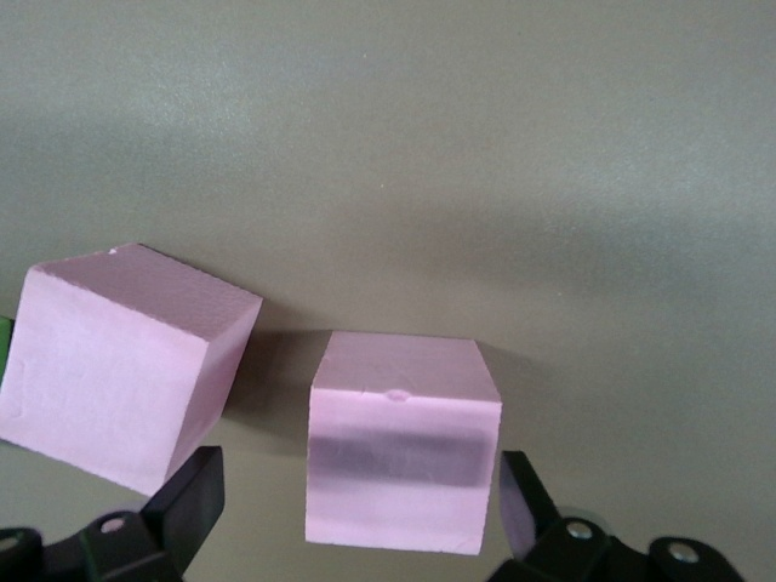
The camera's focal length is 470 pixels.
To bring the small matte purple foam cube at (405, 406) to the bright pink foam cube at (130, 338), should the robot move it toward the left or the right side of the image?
left

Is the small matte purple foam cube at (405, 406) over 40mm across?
yes

